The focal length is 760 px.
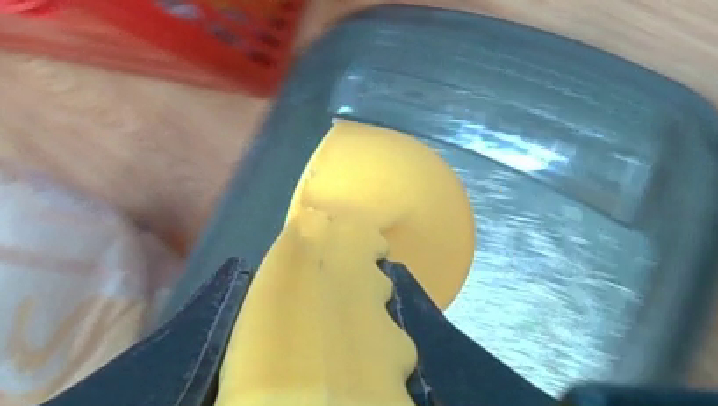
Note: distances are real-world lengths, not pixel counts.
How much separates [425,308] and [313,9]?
45.2 centimetres

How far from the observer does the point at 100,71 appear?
0.616 metres

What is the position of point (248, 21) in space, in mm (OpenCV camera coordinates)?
(-71, -115, 475)

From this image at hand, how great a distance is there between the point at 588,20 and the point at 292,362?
417 millimetres

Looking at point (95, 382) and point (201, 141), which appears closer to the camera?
point (95, 382)

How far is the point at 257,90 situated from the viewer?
0.510 m

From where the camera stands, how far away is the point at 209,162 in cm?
54.9

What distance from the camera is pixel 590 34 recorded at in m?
0.452

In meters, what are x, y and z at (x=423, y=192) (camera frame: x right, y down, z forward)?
(0.015, -0.003, 0.184)

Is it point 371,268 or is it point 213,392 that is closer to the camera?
point 213,392

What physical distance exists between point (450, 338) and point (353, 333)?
1.4cm

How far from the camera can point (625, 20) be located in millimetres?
446

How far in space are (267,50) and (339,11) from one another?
0.206 feet

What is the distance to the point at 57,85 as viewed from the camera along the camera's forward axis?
2.082 ft

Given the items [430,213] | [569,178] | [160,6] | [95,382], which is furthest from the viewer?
[160,6]

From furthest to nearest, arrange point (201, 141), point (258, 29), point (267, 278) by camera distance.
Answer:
point (201, 141)
point (258, 29)
point (267, 278)

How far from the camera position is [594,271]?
419 mm

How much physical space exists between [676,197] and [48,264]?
1.037 ft

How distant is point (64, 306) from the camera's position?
0.417m

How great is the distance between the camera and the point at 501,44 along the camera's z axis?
396 mm

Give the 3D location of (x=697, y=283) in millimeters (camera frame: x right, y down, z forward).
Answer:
(146, 35, 336)

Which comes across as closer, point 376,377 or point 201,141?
point 376,377

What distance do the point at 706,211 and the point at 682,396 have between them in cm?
32.8
